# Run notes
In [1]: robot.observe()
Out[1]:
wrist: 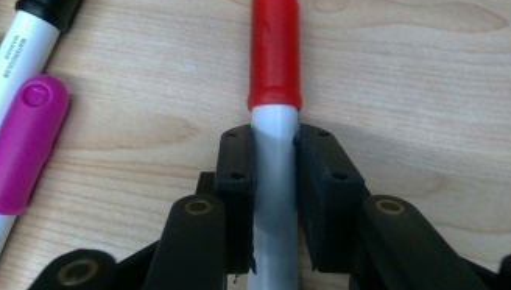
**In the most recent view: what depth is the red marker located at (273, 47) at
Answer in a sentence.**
Relative to the camera, the red marker located at (273, 47) sits at a depth of 93 millimeters.

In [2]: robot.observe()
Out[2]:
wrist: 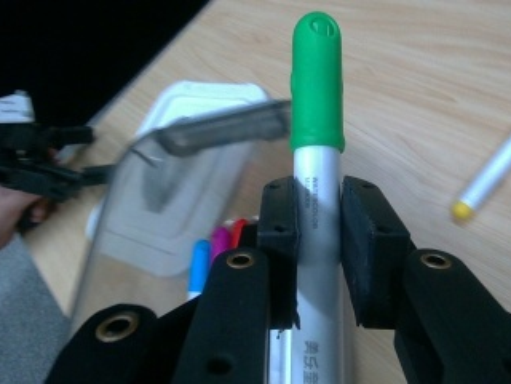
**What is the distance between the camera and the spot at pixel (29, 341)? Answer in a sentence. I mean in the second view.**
From where the picture was taken, the spot at pixel (29, 341) is about 1247 millimeters away.

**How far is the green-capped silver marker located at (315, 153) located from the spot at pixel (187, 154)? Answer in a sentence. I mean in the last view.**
The green-capped silver marker located at (315, 153) and the spot at pixel (187, 154) are 188 millimeters apart.

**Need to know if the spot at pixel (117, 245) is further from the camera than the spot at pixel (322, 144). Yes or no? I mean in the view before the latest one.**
Yes.

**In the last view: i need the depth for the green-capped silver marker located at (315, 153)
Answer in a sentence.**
The distance from the camera to the green-capped silver marker located at (315, 153) comes out to 102 millimeters.

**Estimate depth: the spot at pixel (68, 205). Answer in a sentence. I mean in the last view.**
The spot at pixel (68, 205) has a depth from the camera of 467 millimeters.

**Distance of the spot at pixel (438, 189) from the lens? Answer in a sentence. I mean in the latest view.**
Seen from the camera, the spot at pixel (438, 189) lies at a depth of 284 millimeters.

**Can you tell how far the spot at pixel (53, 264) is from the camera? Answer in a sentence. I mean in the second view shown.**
The distance between the lens and the spot at pixel (53, 264) is 430 millimeters.

